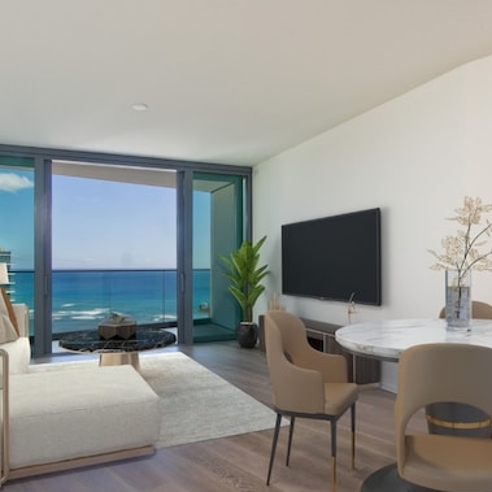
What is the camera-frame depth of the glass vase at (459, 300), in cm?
219.7
